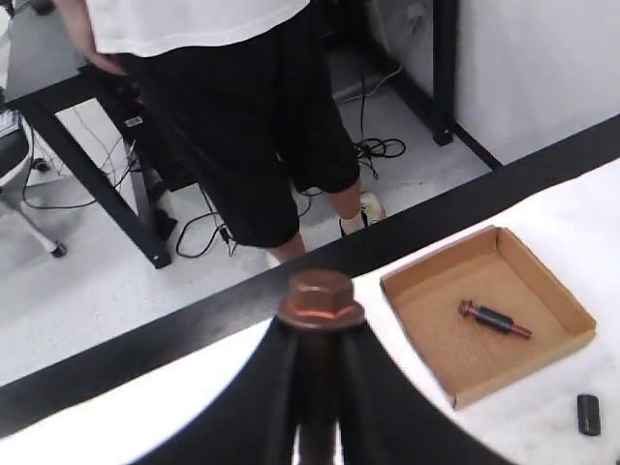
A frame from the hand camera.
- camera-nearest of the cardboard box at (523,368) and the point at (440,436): The point at (440,436).
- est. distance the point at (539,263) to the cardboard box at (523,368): 111 mm.
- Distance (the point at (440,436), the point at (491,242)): 524 mm.
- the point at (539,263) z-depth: 515 mm.
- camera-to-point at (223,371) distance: 558 mm.
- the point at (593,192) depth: 605 mm.
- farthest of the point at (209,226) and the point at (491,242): The point at (209,226).
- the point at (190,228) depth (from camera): 1784 mm.
